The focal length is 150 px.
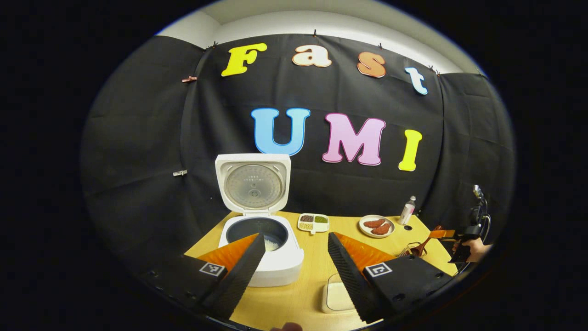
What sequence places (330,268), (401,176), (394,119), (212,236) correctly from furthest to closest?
1. (401,176)
2. (394,119)
3. (212,236)
4. (330,268)

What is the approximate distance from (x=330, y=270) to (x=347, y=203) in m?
0.516

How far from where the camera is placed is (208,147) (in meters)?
0.796

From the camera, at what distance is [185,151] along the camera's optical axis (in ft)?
2.523

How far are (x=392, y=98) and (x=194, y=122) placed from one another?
4.077 ft

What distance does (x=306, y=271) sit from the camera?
1.270 ft

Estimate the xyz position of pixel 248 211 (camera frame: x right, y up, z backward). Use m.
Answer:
(-0.174, -0.179, -0.508)

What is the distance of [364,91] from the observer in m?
0.647

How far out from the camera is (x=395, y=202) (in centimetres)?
80.9

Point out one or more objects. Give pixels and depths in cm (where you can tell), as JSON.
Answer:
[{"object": "small divided dish", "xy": [313, 223], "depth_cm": 69.6}, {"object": "rice cooker", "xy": [279, 264], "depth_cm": 26.6}, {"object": "counter", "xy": [294, 298]}]

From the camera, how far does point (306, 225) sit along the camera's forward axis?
2.209 feet

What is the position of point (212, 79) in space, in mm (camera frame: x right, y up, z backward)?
(-535, 652, -668)

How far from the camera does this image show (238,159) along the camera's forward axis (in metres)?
0.407

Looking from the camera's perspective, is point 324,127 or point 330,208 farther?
point 330,208

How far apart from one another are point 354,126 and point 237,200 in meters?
0.695

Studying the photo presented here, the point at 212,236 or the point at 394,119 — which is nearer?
the point at 212,236

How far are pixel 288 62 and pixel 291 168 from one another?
71.5 centimetres

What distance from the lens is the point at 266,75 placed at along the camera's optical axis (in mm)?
670
